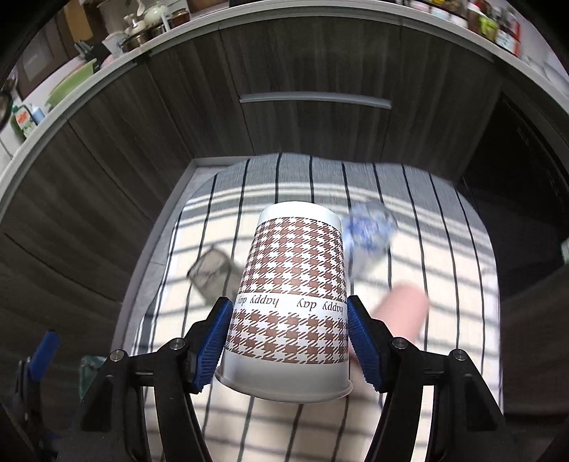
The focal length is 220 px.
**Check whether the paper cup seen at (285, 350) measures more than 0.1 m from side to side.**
nope

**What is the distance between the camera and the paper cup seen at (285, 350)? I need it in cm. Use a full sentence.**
The paper cup seen at (285, 350) sits 8.0 cm from the camera.

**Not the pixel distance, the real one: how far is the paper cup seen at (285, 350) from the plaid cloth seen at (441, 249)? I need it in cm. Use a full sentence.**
In the real scene, the paper cup seen at (285, 350) and the plaid cloth seen at (441, 249) are separated by 33.5 cm, point to point.

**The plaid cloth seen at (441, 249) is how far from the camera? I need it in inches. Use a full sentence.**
The distance from the camera to the plaid cloth seen at (441, 249) is 11.6 in.

